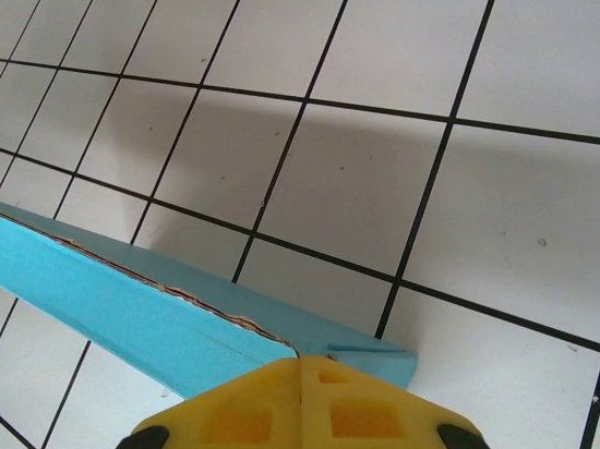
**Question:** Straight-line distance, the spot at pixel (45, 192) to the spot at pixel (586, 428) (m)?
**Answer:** Approximately 0.426 m.

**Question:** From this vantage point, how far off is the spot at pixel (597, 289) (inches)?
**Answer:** Approximately 8.0 in.

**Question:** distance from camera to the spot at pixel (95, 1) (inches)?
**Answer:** Approximately 17.5 in.

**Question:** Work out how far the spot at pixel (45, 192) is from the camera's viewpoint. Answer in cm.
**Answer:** Approximately 38.7 cm.

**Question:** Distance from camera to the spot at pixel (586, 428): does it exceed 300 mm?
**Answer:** Nope.

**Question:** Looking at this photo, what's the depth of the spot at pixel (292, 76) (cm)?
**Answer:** Approximately 31.1 cm.

